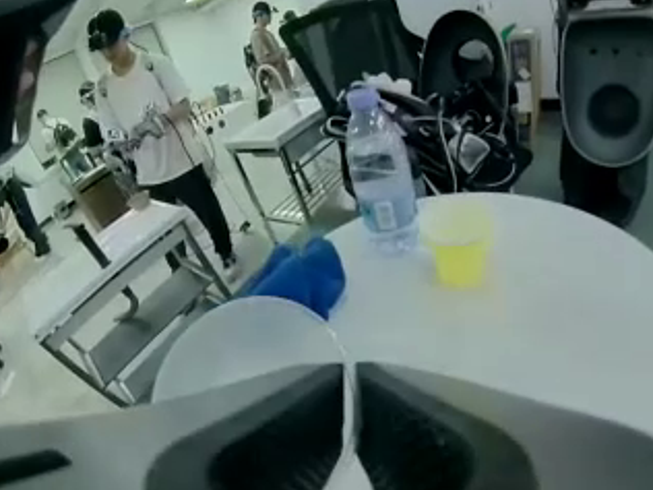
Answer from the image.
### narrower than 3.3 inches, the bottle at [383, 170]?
yes

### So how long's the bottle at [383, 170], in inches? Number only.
7.7

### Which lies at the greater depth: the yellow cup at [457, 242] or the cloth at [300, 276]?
cloth

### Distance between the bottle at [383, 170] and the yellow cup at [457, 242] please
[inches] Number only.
4.3

